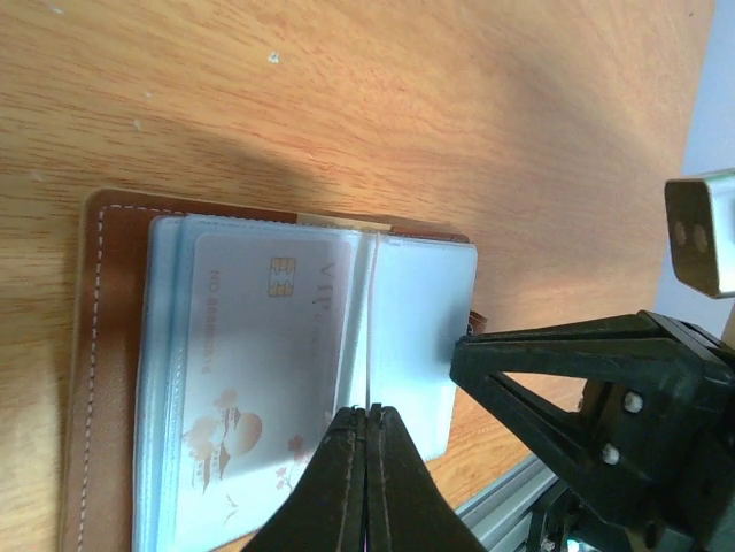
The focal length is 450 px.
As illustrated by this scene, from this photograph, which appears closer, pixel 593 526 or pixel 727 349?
pixel 727 349

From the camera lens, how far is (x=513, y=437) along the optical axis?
1.017 feet

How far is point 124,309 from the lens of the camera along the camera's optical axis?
0.10m

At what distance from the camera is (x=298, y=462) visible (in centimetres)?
14.5

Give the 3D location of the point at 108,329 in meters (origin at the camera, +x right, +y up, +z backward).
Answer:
(-0.058, -0.013, -0.102)

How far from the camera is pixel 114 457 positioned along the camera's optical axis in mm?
107

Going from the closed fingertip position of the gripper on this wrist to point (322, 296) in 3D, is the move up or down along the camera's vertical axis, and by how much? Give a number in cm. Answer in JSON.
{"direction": "up", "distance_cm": 2.6}

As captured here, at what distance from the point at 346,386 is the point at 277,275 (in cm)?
5.2

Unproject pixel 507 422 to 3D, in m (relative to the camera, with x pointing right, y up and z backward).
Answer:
(0.055, -0.058, -0.173)

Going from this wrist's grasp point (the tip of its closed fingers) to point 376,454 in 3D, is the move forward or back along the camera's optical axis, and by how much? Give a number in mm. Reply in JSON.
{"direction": "back", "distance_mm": 22}

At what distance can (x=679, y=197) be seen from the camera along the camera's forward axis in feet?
0.55

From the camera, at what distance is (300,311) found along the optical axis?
13.5 centimetres

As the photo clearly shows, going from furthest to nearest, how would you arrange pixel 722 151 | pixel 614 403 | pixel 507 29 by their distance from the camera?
1. pixel 722 151
2. pixel 507 29
3. pixel 614 403

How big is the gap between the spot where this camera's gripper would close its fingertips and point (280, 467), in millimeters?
58

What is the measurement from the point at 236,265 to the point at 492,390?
11.2cm

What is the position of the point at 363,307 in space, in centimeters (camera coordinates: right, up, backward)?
(0.0, -1.2, -15.6)

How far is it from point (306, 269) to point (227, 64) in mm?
59

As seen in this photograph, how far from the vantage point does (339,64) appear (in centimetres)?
14.3

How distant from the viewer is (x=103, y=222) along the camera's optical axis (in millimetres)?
98

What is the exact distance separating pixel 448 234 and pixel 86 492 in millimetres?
159

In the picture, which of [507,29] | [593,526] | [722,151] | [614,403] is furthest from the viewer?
[722,151]

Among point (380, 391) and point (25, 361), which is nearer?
point (25, 361)

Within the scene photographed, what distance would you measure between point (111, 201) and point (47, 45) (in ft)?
0.10

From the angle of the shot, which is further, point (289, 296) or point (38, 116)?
point (289, 296)

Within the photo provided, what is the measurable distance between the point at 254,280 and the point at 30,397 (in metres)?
0.06

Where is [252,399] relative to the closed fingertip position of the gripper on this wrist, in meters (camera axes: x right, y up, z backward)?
(-0.032, -0.002, -0.032)

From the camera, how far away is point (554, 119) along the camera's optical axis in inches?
10.60
